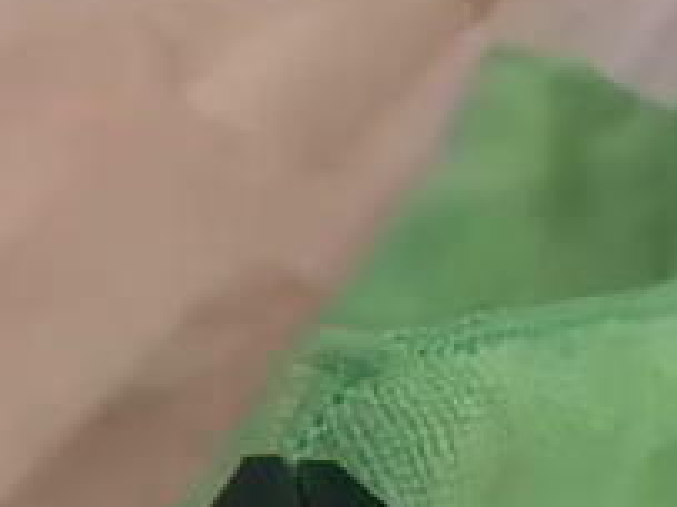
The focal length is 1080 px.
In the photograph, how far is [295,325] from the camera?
0.779 feet

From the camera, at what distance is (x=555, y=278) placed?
253 mm

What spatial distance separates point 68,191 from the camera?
252mm

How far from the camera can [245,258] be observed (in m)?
0.249

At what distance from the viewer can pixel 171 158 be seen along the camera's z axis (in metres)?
0.267

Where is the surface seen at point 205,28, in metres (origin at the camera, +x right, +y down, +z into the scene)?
(-0.039, -0.064, 0.309)

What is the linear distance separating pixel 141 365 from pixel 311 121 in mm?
95

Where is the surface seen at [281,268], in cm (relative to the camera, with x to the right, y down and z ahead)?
(-1.4, 0.4, 24.9)

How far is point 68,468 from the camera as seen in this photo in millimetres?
200

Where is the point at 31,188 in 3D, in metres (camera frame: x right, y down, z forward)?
(-0.073, -0.015, 0.251)

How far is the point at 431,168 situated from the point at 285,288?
6.0 cm

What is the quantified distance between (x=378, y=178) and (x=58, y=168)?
8.0 centimetres

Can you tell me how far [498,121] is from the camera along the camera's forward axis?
0.300 m

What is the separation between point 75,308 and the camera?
0.228 meters

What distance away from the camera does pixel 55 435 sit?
0.672 ft

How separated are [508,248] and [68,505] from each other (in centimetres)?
12.0
